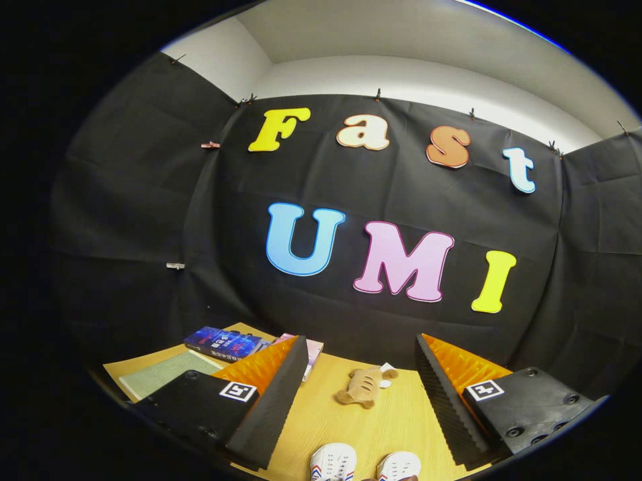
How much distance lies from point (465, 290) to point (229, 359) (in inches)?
36.47

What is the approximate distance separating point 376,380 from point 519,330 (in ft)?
2.39

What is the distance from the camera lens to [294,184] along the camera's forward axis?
0.99 metres

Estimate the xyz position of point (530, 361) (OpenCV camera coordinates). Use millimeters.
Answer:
(914, 646, 486)

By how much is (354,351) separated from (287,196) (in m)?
0.84

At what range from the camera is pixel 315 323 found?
34.83 inches

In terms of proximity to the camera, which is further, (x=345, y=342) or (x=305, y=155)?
(x=305, y=155)

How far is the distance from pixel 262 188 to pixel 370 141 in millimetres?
577

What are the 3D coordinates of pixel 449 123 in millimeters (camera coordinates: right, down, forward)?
(598, -696, 808)

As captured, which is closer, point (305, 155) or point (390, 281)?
point (390, 281)

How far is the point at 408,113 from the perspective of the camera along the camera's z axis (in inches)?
34.22

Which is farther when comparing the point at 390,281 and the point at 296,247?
the point at 296,247

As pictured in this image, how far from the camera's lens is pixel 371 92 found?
3.281 feet

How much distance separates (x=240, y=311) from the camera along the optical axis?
1.04 m

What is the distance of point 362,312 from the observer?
828mm

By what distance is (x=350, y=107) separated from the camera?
0.97 meters

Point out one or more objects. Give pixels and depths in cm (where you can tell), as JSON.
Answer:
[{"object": "tan plush toy", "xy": [360, 389], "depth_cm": 48.4}, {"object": "table", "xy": [393, 421]}, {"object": "pale wooden counter", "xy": [333, 421]}]

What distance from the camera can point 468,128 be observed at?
772 mm
